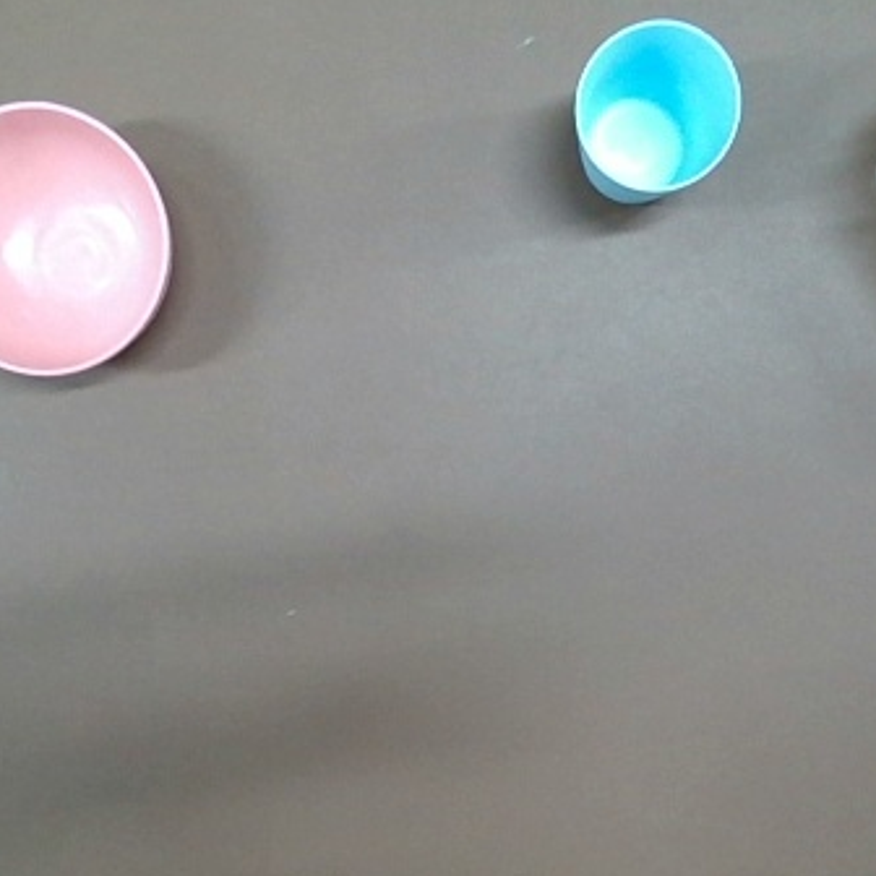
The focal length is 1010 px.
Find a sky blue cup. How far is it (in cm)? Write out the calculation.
Location: (655, 108)
Opposite edges: (629, 26), (683, 187)
Size in the image = sqrt((683 - 629)^2 + (187 - 26)^2) = 170 px
True size: about 8.2 cm
Distance = focal length * true size / size in the image = 1010 * 8.2 / 170 = 48.7 cm
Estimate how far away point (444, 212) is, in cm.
55.0
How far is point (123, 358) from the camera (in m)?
0.569
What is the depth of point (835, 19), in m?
0.526
